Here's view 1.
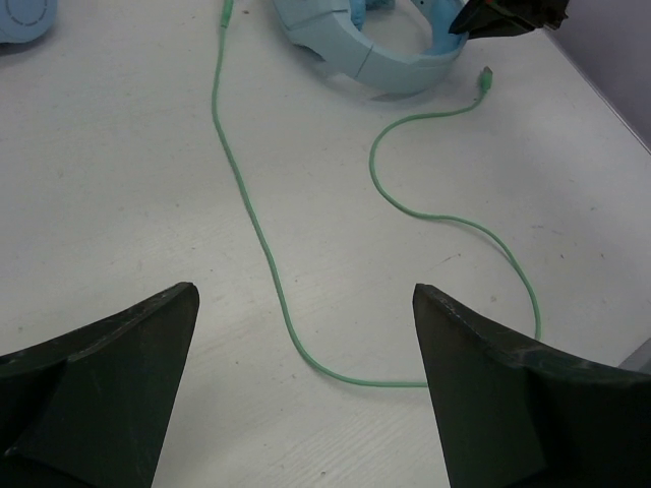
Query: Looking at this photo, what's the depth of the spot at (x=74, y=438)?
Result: 8 centimeters.
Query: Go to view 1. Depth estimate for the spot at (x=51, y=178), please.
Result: 30 centimeters.
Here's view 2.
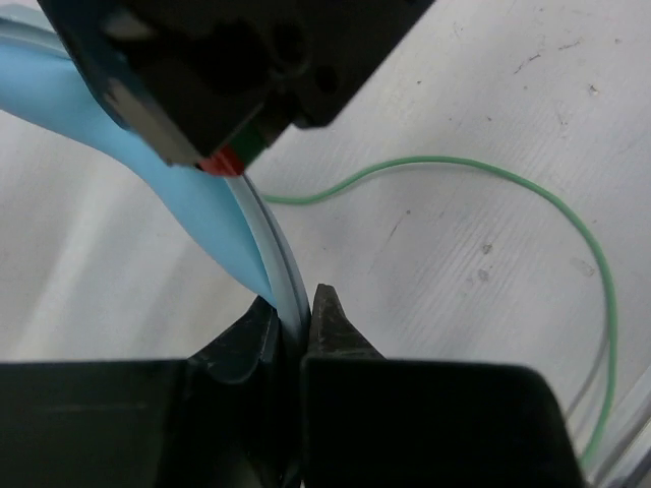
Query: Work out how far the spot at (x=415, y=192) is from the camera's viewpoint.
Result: 23 centimeters.
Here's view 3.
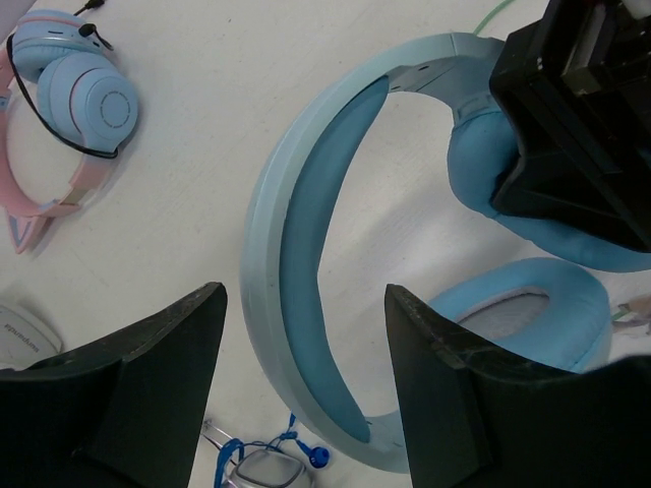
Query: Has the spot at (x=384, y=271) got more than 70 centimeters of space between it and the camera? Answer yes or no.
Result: No.
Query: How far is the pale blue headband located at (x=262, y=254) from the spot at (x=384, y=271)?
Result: 22 centimeters.
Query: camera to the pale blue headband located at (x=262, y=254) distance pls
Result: 13 centimeters.
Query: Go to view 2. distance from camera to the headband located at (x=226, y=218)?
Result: 11 centimeters.
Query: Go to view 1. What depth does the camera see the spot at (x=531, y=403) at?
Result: 7 centimeters.
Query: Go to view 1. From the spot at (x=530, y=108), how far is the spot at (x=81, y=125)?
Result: 47 centimeters.
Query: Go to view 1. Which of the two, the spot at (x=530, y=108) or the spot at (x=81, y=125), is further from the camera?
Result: The spot at (x=530, y=108).
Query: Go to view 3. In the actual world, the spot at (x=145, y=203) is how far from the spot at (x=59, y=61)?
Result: 14 centimeters.
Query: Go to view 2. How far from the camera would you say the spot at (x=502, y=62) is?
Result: 22 centimeters.
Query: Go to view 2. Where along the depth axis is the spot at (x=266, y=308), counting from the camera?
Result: 12 centimeters.
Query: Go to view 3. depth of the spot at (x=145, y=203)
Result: 41 centimeters.
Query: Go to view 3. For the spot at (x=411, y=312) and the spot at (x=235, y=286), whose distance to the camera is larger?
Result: The spot at (x=235, y=286).
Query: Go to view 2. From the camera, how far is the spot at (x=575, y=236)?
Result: 22 centimeters.
